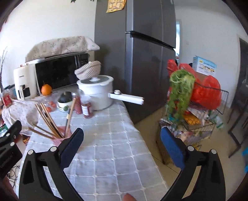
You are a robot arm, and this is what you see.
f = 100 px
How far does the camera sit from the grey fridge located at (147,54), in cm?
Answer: Measured from the camera, the grey fridge located at (147,54) is 66.6 centimeters away.
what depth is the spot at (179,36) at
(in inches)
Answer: In camera coordinates, the spot at (179,36) has a depth of 72.8 inches.
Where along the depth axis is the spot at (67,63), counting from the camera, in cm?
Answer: The z-distance from the camera to the spot at (67,63) is 60.3 centimeters.
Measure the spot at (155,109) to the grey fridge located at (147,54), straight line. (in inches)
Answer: The actual distance between the spot at (155,109) and the grey fridge located at (147,54) is close to 27.5 inches.
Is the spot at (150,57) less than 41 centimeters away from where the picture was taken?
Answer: nope
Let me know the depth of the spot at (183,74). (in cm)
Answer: Looking through the camera, the spot at (183,74) is about 29.9 centimeters away.
